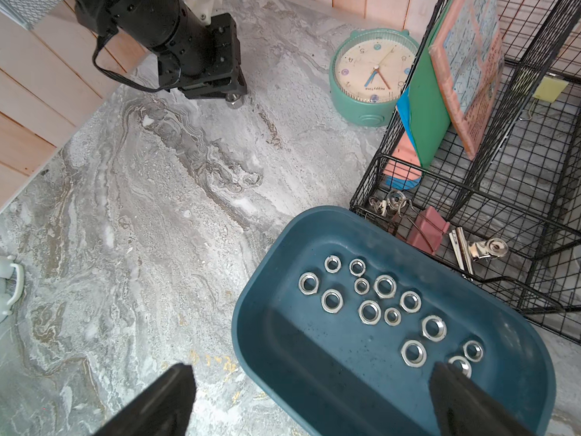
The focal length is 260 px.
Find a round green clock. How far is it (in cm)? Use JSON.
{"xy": [372, 61], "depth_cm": 35.4}
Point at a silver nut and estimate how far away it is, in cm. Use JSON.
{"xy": [416, 363], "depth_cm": 25.7}
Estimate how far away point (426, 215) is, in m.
0.286
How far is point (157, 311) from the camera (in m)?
0.317
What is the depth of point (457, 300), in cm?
26.0
